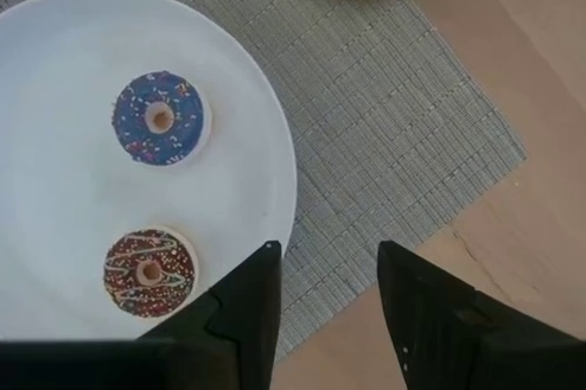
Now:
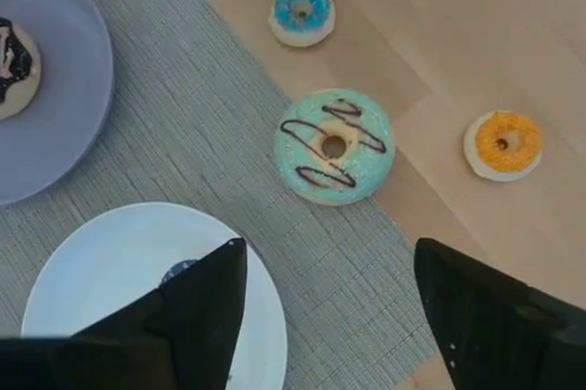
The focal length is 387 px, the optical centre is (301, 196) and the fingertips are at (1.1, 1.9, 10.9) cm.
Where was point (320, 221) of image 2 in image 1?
[335, 26]
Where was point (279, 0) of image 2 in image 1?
out of view
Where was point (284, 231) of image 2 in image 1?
[284, 43]
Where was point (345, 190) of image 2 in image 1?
out of view
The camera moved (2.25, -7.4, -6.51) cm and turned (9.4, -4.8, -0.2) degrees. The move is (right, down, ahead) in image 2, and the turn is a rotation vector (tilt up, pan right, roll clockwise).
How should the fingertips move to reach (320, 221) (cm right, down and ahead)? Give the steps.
In image 1: (335, 26)
Lens distortion: small
With the camera's turn undone = (335, 26) rotated by (-9.4, 4.8, 0.2) degrees = (366, 96)
Disparity in y = 96 - 221 = -125 px
Pixels from centre = 96 - 196 = -100 px
Depth = (focal length * move down - pixels from centre * move ahead) / disparity = (387 * (-7.4) - (-100) * (-6.51)) / (-125) = (-2863.8 - 651) / (-125) = -3514.8 / (-125) = 28.1 cm
Right of the camera = (x - centre x) * depth / focal length = (320 - 301) * 28.1 / 387 = 1.4 cm
Down from the camera = (y - centre y) * depth / focal length = (221 - 196) * 28.1 / 387 = 1.8 cm
From the fingertips = (right, down, depth) - fingertips = (1.4, 1.8, 28.1) - (1.1, 1.9, 10.9) = (0.3, -0.1, 17.2) cm
Would closing now pinch that exact spot? no
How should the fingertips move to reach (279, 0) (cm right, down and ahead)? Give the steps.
In image 1: out of view, so can't triangulate
Depth: about 29.0 cm
Right of the camera = (x - centre x) * depth / focal length = (279 - 301) * 29.0 / 387 = -1.6 cm
Down from the camera = (y - centre y) * depth / focal length = (0 - 196) * 29.0 / 387 = -14.7 cm
From the fingertips = (right, down, depth) - fingertips = (-1.6, -14.7, 29.0) - (1.1, 1.9, 10.9) = (-2.7, -16.6, 18.1) cm
Would closing now pinch that exact spot? no
